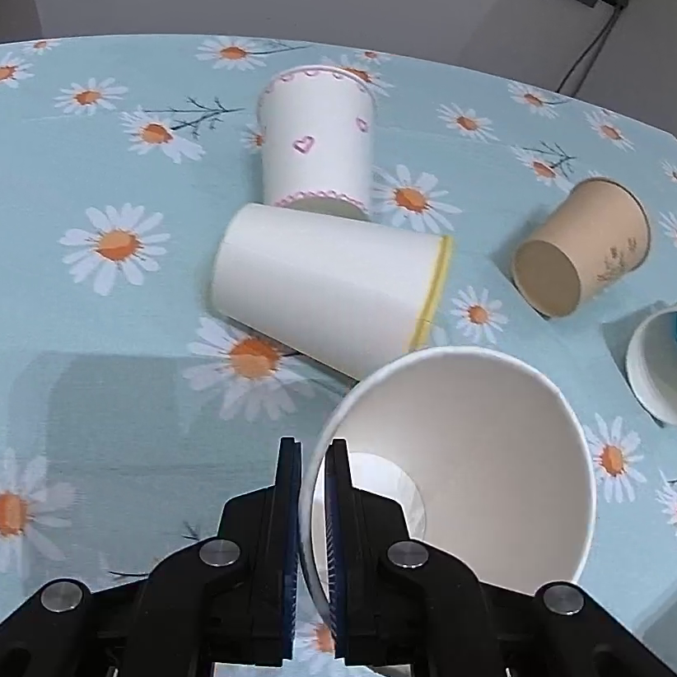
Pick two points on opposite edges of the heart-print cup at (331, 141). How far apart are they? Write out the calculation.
Real size: about 5.9 cm
Edge pixels: (260, 140), (371, 143)
Apparent size = sqrt((371 - 260)^2 + (143 - 140)^2) = 111 px
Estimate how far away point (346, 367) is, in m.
0.214
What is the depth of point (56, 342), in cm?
22.2
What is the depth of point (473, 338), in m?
0.270
